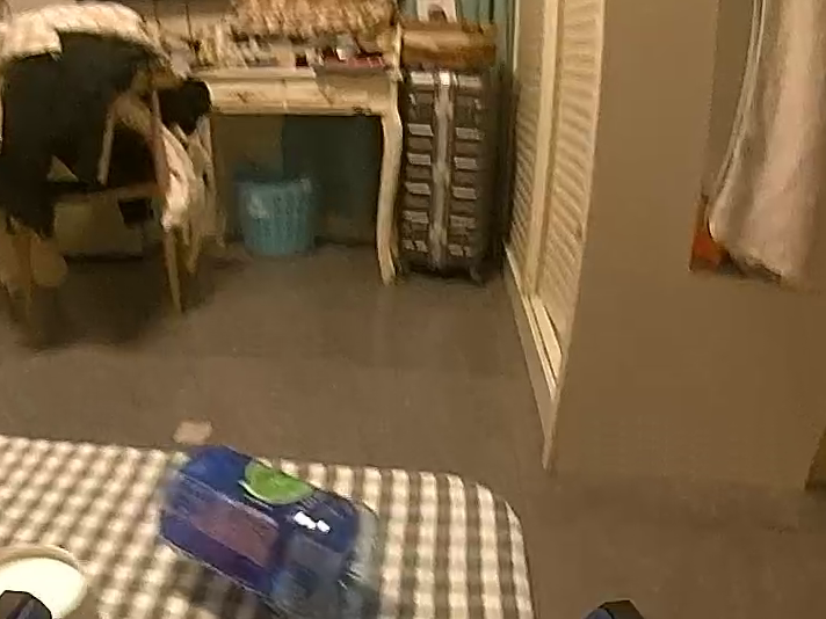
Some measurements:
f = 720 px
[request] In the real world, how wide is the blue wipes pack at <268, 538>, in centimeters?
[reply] It measures about 6.2 centimeters.
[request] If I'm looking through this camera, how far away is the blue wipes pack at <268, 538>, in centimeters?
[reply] Close to 33.9 centimeters.
